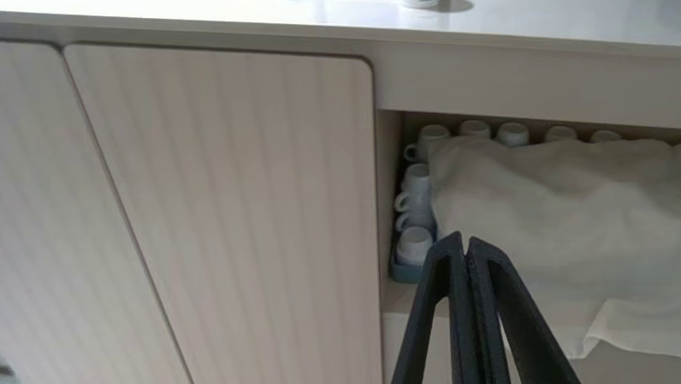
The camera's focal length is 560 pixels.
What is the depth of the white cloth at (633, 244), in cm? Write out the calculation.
Actual size ≈ 38.3 cm
Endpoints: (633, 351), (634, 139)
Apparent size = √((634 − 633)² + (351 − 139)²) = 212 px
Depth = focal length × actual size / apparent size = 560 × 38.3 / 212 = 101.2 cm
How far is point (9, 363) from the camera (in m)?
1.182
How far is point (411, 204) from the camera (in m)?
1.029
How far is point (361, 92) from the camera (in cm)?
70.8
